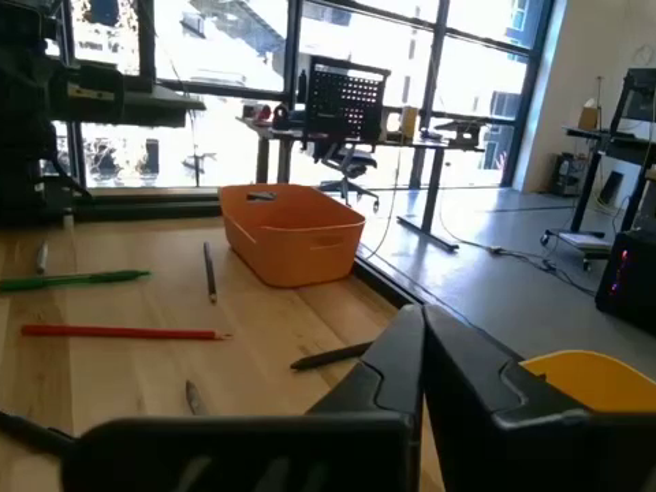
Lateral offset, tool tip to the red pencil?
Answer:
left 31.2 centimetres
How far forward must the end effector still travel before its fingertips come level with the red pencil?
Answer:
about 23.4 centimetres
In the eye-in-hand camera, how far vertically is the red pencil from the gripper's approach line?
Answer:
down 14.5 centimetres
